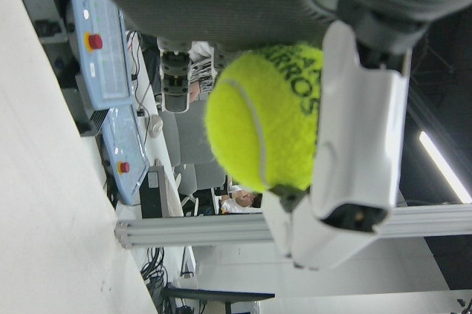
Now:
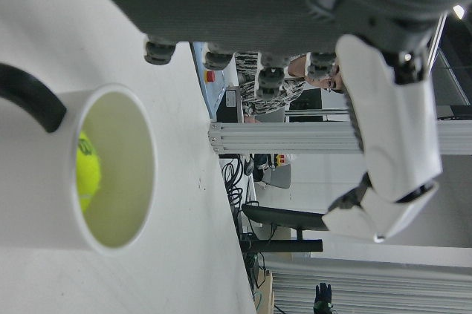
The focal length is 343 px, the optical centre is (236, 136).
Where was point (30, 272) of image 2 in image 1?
out of view
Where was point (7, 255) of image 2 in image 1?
out of view
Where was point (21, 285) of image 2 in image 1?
out of view
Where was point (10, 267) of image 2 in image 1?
out of view
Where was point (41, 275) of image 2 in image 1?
out of view
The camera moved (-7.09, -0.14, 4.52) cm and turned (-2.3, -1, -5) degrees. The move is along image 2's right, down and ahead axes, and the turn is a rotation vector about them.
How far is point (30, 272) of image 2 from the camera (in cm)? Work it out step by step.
Same point in image 1: out of view, so can't triangulate
Depth by eye ≈ 24.8 cm
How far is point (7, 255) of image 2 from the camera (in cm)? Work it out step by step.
Same point in image 1: out of view, so can't triangulate
Depth by eye ≈ 22.4 cm
